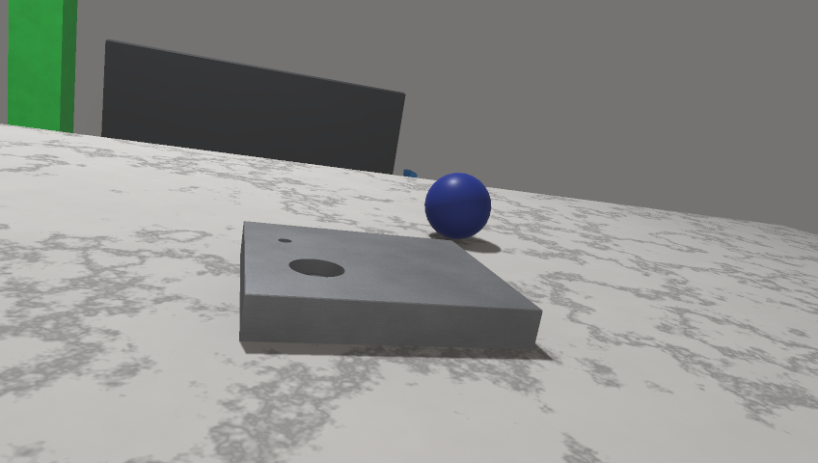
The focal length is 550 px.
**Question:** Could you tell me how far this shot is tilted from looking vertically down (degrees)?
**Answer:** 77 deg

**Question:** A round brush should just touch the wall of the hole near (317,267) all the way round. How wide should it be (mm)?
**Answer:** 32mm

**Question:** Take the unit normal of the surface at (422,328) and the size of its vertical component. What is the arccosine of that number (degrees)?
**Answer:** 90 deg

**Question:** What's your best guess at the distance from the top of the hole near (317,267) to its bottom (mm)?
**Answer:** 9mm

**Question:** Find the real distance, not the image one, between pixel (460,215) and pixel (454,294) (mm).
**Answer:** 219mm

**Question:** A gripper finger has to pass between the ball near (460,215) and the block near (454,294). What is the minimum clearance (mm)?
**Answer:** 85mm

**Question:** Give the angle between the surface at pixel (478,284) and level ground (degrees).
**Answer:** 0 deg

